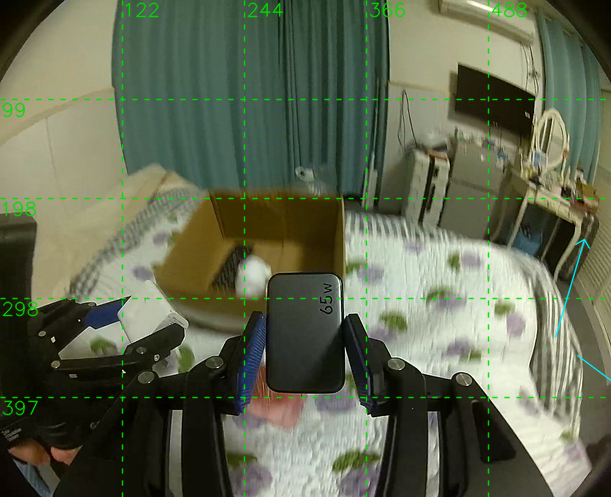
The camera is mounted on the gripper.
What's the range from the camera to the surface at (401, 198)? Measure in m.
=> roughly 1.959 metres
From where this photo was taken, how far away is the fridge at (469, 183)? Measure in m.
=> roughly 1.286 metres
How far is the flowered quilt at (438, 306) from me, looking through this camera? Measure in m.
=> roughly 0.289 metres
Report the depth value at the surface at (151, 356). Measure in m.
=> roughly 0.113 metres
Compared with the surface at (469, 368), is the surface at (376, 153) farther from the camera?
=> yes
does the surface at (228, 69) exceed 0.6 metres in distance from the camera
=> yes
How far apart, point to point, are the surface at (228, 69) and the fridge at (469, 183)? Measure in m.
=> roughly 1.798 metres
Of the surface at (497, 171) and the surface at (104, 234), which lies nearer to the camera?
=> the surface at (104, 234)
